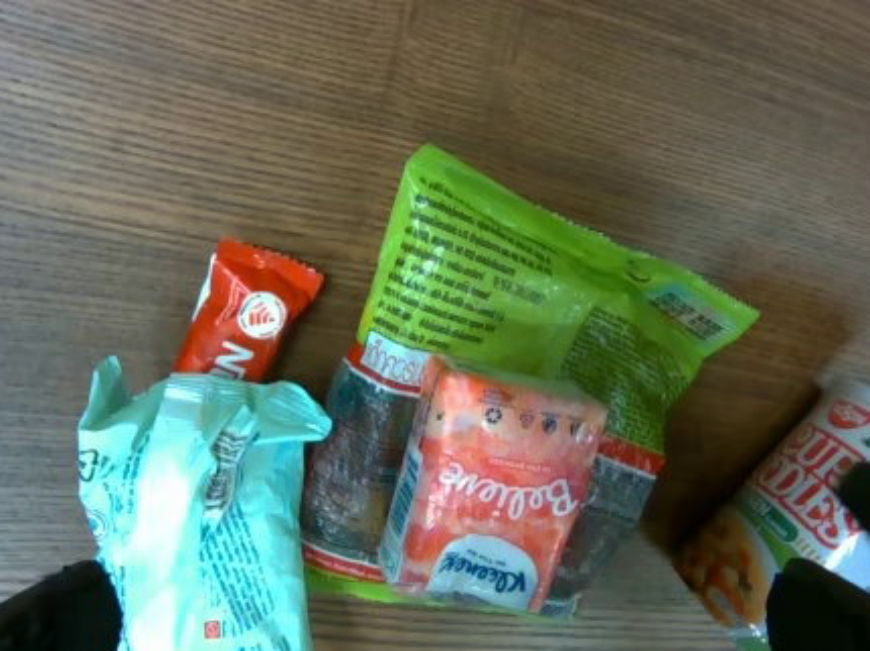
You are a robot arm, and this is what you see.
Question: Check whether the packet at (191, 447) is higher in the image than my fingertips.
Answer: yes

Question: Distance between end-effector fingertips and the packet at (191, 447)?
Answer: 10.6 centimetres

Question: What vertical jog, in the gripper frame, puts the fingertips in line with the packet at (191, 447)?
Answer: 2.5 centimetres down

